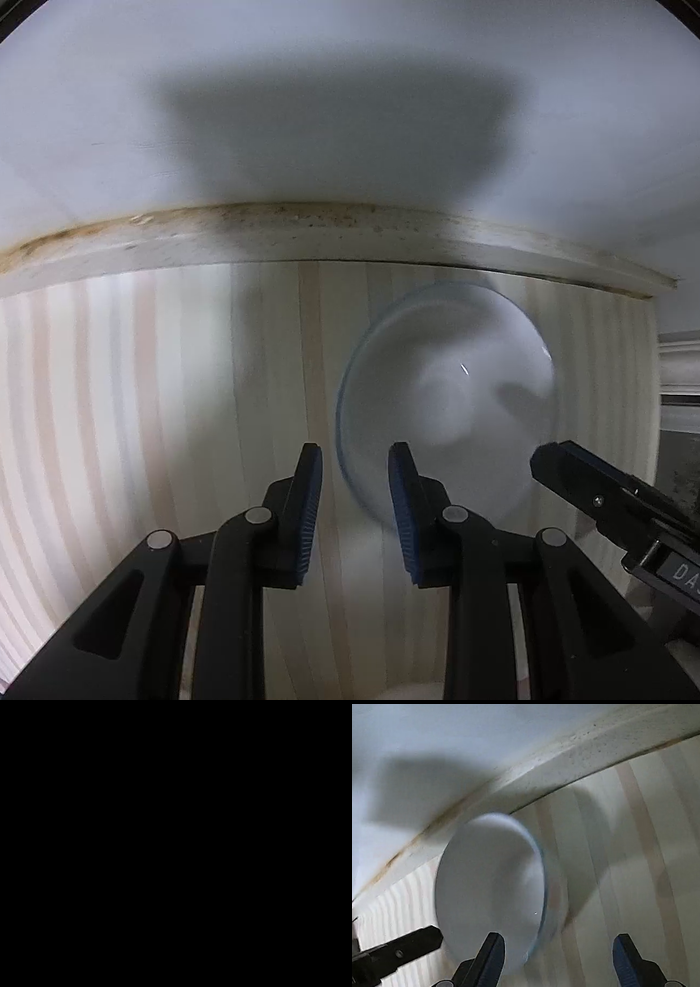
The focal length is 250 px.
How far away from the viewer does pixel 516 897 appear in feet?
0.697

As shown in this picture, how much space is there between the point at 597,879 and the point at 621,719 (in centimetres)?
11.5

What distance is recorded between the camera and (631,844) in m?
0.164

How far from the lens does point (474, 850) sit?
19.6cm

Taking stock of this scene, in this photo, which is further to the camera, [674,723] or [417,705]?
[674,723]

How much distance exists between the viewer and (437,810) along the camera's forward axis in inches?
8.71

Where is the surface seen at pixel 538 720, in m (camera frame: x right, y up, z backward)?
(0.005, 0.078, -0.141)

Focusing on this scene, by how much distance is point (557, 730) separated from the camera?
5.99 inches

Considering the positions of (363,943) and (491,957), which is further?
(363,943)

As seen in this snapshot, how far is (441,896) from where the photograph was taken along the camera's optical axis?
18.9 centimetres

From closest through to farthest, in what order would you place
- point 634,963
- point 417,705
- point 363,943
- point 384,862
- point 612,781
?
point 634,963, point 417,705, point 612,781, point 384,862, point 363,943

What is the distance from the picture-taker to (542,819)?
0.700 ft

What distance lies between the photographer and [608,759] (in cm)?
17.3

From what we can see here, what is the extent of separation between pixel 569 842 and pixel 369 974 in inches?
7.34

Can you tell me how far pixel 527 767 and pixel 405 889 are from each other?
0.275m

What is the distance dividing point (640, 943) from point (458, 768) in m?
0.178

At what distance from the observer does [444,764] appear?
16.5 cm

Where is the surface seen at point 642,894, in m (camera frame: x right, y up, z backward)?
(0.078, -0.032, -0.153)

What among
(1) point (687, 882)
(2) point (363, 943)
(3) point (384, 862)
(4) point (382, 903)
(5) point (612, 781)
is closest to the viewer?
(1) point (687, 882)

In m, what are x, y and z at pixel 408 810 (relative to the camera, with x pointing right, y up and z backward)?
(-0.107, 0.034, -0.207)

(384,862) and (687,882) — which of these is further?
(384,862)

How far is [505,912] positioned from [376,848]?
0.585 feet

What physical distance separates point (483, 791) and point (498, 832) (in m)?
0.043
